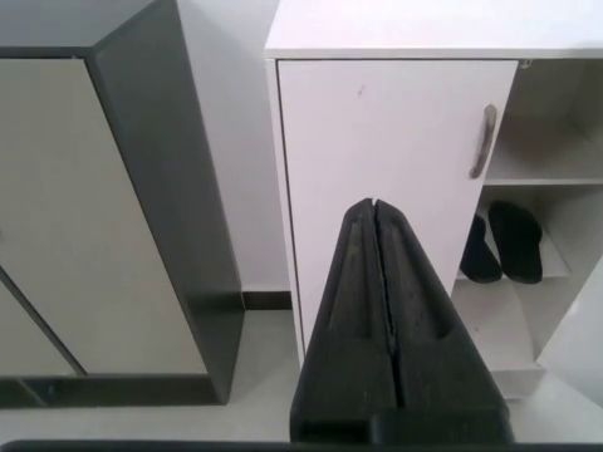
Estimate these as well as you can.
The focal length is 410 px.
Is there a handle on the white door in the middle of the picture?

Yes, the white door has a handle near its upper right corner.

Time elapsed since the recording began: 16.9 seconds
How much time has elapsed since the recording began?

16.9 seconds

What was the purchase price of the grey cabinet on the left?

Cannot be determined from the photo.

Which is the far one, pixel [525, 406] or pixel [328, 28]?

pixel [525, 406]

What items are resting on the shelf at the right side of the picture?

They are a pair of black slippers.

please estimate depth for the black slippers at [501, 244]
Answer in cm.

75.0

